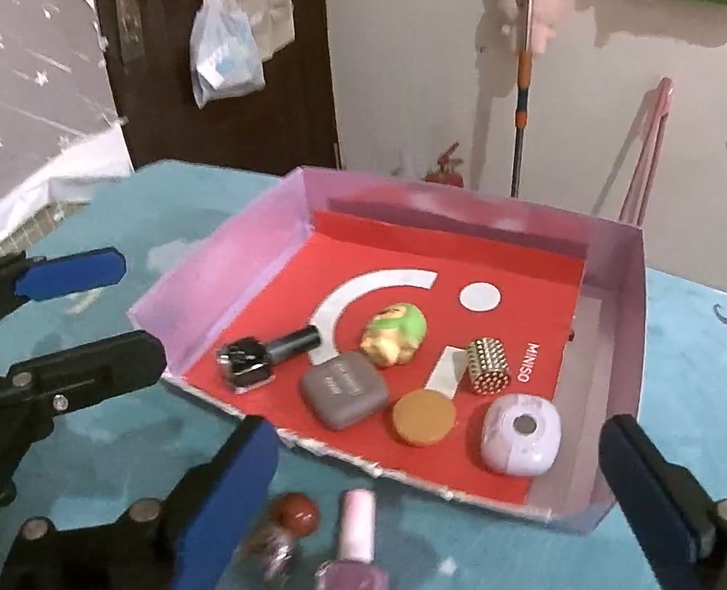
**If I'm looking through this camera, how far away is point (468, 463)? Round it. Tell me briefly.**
Looks like 0.25 m.

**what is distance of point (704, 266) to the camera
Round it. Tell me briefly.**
Depth: 1.13 m.

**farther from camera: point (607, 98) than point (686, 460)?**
Yes

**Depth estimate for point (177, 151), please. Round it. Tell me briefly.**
Looks like 1.00 m.

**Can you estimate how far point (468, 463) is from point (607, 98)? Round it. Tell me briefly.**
1.17 m

